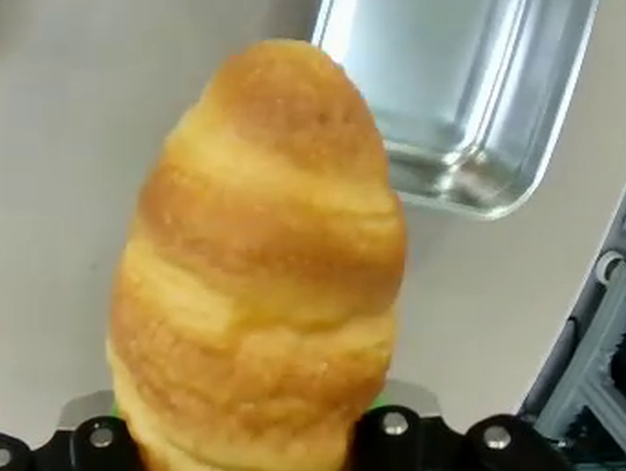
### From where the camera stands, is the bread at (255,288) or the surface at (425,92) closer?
bread at (255,288)

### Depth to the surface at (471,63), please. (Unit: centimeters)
33.3

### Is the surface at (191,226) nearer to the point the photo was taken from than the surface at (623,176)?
yes

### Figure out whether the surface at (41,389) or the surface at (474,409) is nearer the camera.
surface at (41,389)

